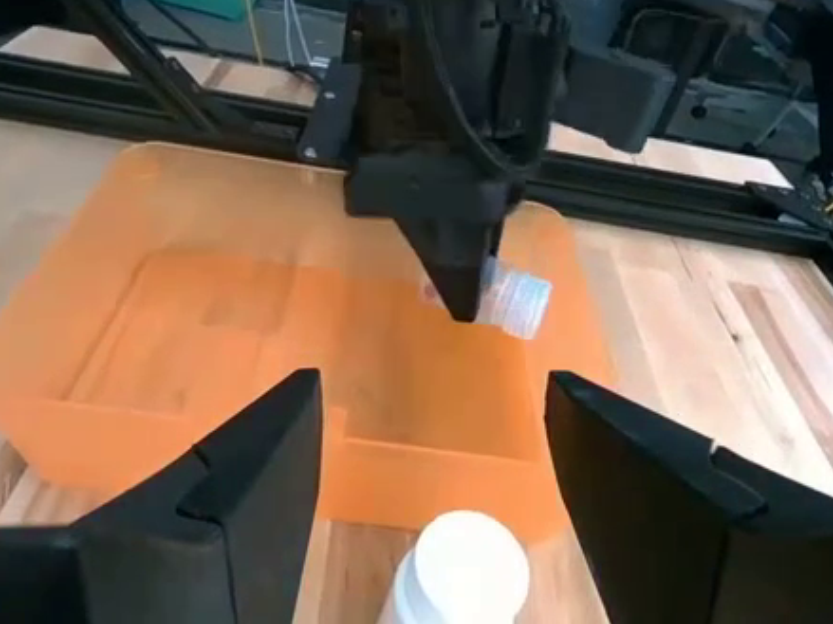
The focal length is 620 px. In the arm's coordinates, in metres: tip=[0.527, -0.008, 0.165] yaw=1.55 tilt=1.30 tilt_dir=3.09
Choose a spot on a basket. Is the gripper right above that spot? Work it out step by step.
Basket: at (203, 355)
Spot straight below the gripper: below the picture
Error right in the picture ~ -0.084 m
Error up in the picture ~ 0.161 m
Picture right, in the arm's axes = (cos(yaw), sin(yaw)) = (cos(1.55), sin(1.55)) = (0.021, 1.000)
Picture up, in the arm's axes = (-sin(yaw), cos(yaw)) = (-1.000, 0.021)
Move = error right * picture right + error up * picture up = -0.084 * (0.021, 1.000) + 0.161 * (-1.000, 0.021) = (-0.163, -0.081) m
Target = tip + move = (0.527, -0.008) + (-0.163, -0.081) = (0.364, -0.089) m
Length of the move = sqrt((-0.163)**2 + (-0.081)**2) = 0.182 m
Lined up (within 0.02 m)? 0.182 >= 0.02, so no
